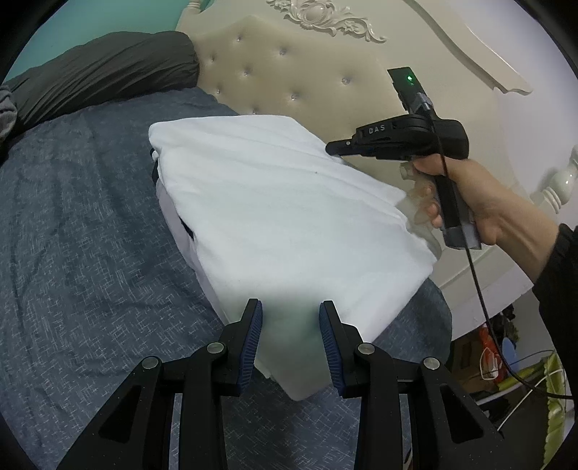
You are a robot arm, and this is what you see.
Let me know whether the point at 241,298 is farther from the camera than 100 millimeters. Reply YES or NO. YES
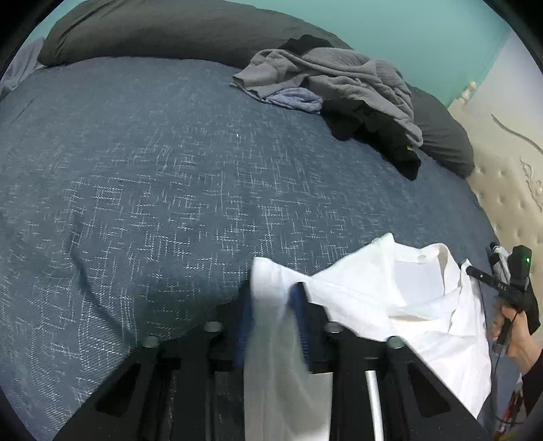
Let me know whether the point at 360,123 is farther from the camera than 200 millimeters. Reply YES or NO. YES
